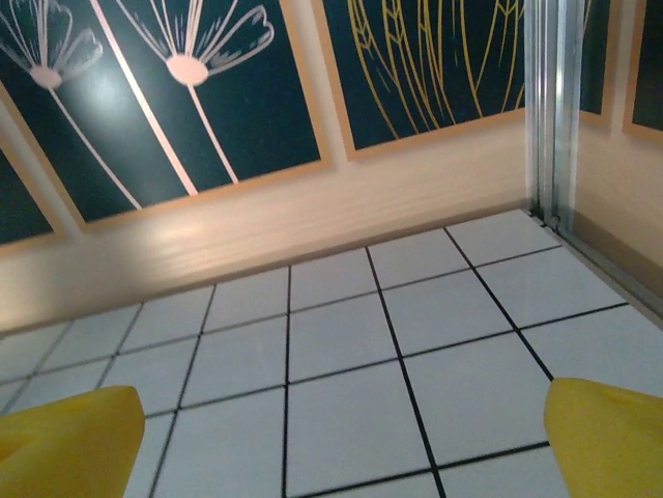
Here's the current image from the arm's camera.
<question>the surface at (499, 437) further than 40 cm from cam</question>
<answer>No</answer>
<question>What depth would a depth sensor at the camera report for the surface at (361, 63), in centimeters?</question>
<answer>45.5 cm</answer>
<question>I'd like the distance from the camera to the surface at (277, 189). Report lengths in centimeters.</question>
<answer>51.2 cm</answer>
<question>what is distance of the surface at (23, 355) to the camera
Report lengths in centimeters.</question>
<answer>49.9 cm</answer>
